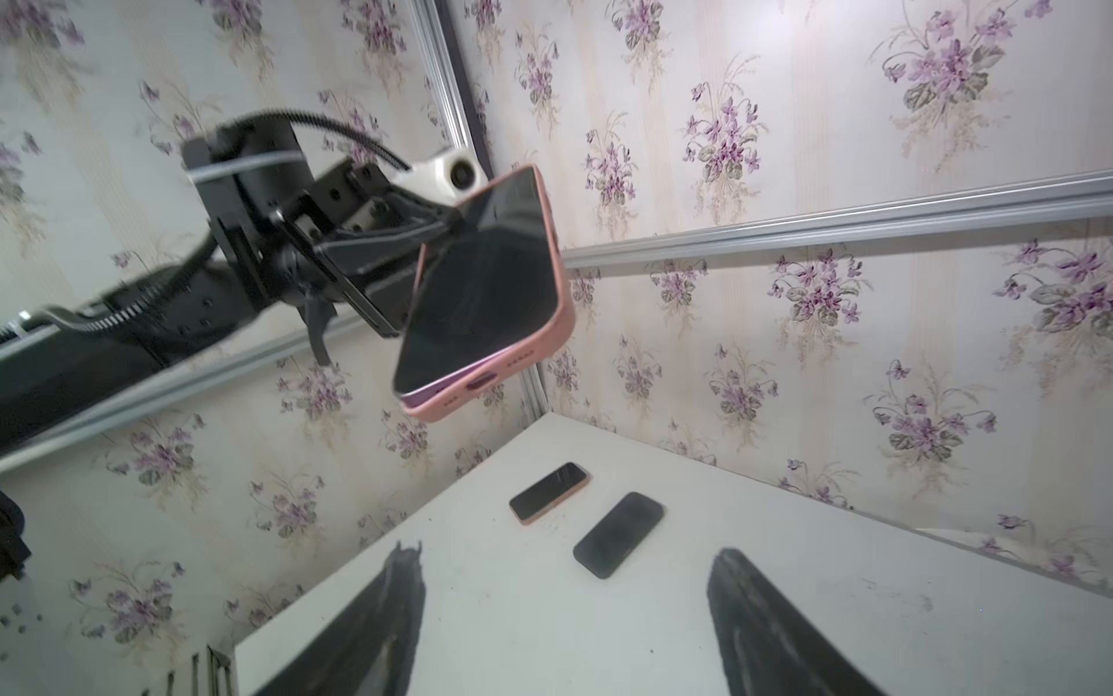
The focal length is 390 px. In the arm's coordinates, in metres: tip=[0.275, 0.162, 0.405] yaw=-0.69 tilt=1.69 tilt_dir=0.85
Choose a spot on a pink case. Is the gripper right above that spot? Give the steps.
Pink case: pixel (550, 337)
Spot straight below the gripper: below the picture
Error right in the picture ≈ 0.006 m
Error up in the picture ≈ 0.051 m
Picture right, in the arm's axes = (cos(yaw), sin(yaw)) = (cos(-0.69), sin(-0.69)) = (0.771, -0.637)
Picture up, in the arm's axes = (-sin(yaw), cos(yaw)) = (0.637, 0.771)
Move = error right × picture right + error up × picture up = 0.006 × (0.771, -0.637) + 0.051 × (0.637, 0.771) = (0.037, 0.035) m
Goal = tip + move = (0.275, 0.162) + (0.037, 0.035) = (0.312, 0.197) m
Length of the move = √(0.037² + 0.035²) = 0.051 m
Lined up (within 0.02 m)? 0.051 ≥ 0.02, so no
